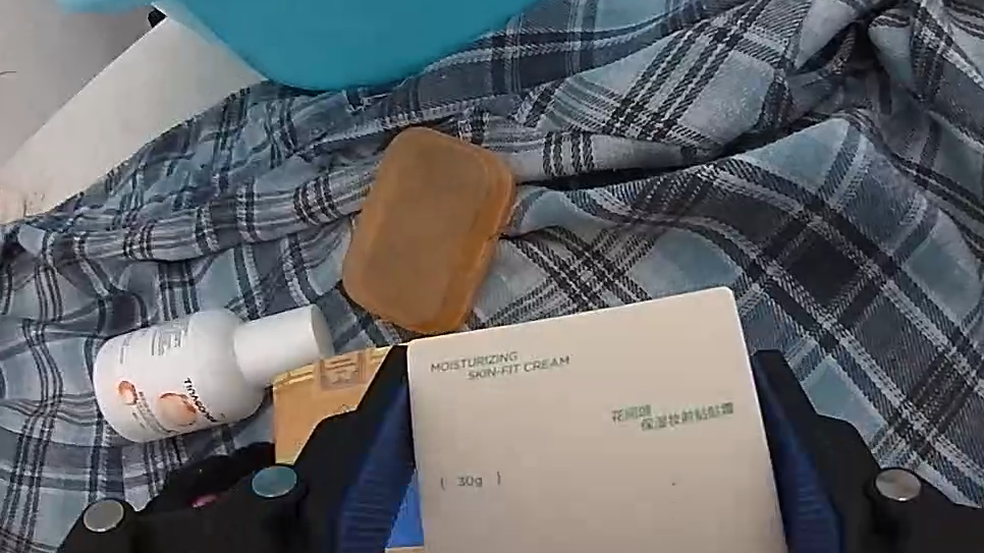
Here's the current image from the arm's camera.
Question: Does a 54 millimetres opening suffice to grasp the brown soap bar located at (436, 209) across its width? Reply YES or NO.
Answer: YES

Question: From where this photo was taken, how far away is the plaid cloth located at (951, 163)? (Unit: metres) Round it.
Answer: 0.16 metres

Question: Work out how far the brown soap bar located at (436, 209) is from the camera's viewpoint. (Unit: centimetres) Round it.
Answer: 18 centimetres

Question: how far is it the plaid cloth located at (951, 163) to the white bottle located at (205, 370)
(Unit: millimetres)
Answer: 234 millimetres

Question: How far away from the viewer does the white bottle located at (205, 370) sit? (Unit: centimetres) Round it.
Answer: 16 centimetres

